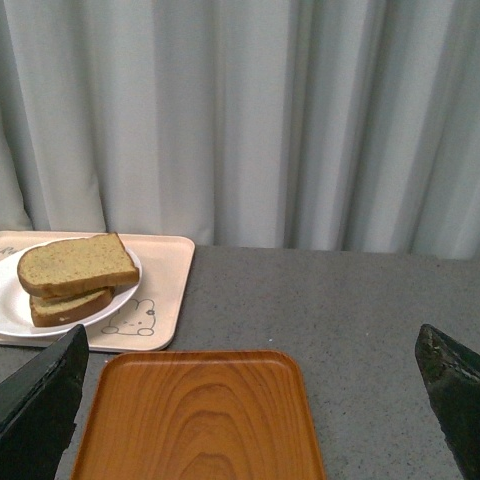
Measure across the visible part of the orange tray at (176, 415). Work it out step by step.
Physical span ≈ 22.0 cm
Edge pixels: (89, 414), (310, 414)
Apparent span = 310 - 89 = 221 px
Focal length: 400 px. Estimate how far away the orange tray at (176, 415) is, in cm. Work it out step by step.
Depth = focal length × physical span / apparent span = 400 × 22.0 / 221 = 39.8 cm
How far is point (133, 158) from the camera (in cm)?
61.5
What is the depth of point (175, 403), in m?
0.411
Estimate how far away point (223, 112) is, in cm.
59.2
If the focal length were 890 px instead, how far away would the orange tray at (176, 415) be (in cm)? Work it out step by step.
Depth = focal length × physical span / apparent span = 890 × 22.0 / 221 = 88.6 cm
